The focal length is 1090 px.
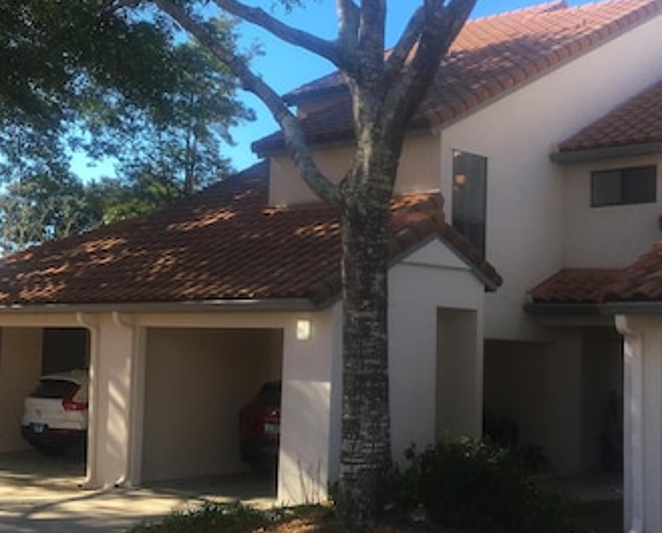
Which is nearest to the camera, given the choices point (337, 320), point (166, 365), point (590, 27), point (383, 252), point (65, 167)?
point (383, 252)

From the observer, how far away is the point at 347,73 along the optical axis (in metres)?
10.8

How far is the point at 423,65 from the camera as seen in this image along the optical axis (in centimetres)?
1032

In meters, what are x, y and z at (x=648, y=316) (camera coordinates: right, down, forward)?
(3.19, 0.51, 10.83)

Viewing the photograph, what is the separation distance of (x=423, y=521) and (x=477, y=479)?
0.69 meters

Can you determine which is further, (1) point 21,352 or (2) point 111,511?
(1) point 21,352

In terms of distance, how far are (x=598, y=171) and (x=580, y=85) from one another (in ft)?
5.28

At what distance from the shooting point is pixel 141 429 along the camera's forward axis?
15.3m

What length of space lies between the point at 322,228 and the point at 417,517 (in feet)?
19.2

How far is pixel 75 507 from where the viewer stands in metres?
13.5

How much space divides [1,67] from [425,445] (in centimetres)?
898

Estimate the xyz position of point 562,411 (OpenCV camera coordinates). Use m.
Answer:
(3.75, 2.35, 17.49)

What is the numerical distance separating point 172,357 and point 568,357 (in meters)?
6.29

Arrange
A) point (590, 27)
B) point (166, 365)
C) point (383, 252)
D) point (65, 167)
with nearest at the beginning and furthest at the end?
1. point (383, 252)
2. point (166, 365)
3. point (590, 27)
4. point (65, 167)

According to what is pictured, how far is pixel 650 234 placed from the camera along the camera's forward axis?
1685cm

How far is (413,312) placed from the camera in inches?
553

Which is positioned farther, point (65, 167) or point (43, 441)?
point (65, 167)

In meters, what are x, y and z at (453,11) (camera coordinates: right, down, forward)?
(1.19, -2.46, 10.54)

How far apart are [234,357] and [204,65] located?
734 centimetres

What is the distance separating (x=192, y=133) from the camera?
86.0ft

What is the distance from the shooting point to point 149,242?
58.2ft

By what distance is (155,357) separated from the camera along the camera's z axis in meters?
15.6

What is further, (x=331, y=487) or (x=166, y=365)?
(x=166, y=365)
